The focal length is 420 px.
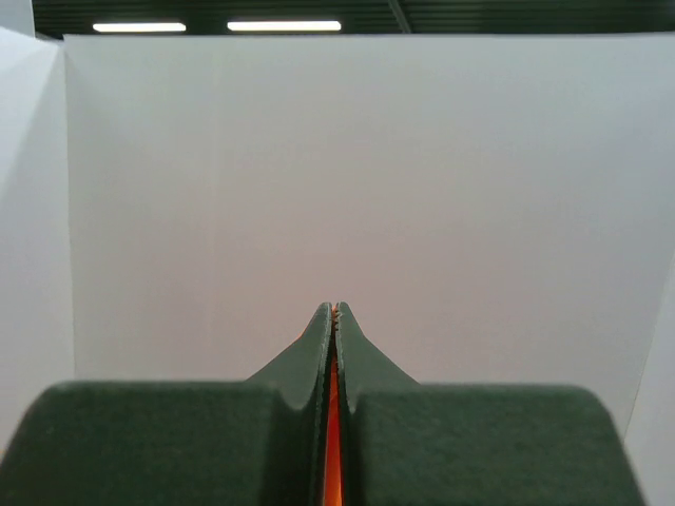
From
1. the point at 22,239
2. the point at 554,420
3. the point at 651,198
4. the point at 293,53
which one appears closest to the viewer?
the point at 554,420

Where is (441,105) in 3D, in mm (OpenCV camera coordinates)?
(176, -258, 701)

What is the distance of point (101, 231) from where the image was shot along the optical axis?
0.940 meters

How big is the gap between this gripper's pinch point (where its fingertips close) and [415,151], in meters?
0.627

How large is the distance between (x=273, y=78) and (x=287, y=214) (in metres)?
0.255

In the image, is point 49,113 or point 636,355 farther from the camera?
point 49,113

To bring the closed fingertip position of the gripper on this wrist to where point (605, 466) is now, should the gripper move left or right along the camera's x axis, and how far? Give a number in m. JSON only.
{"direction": "right", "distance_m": 0.021}

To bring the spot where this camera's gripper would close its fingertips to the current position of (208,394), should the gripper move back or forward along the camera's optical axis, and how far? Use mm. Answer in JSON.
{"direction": "back", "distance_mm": 116}

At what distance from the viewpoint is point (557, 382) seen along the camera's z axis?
709 mm

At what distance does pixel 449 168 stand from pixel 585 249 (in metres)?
0.256

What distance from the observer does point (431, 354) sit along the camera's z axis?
77.4 cm

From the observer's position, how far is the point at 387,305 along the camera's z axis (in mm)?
786

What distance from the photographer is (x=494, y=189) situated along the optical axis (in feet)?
2.279

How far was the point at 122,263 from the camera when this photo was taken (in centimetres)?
94.4

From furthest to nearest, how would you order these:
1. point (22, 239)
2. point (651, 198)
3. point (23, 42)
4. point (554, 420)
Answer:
point (22, 239), point (23, 42), point (651, 198), point (554, 420)

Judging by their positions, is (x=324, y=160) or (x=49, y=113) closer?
(x=324, y=160)

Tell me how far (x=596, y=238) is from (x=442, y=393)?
0.744m

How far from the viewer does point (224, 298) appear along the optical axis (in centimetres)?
89.2

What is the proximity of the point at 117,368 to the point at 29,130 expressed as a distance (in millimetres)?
570

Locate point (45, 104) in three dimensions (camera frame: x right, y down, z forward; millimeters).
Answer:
(-617, -323, 865)

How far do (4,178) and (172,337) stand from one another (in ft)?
1.524

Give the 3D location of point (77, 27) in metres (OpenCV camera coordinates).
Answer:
(-1.826, -1.612, 2.873)

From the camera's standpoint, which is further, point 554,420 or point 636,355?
point 636,355

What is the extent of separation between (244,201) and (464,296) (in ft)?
1.520

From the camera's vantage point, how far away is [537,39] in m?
0.645

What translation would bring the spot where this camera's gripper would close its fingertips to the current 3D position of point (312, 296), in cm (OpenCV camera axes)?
(-4.9, 5.9, 68.2)

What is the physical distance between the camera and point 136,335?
0.977 m
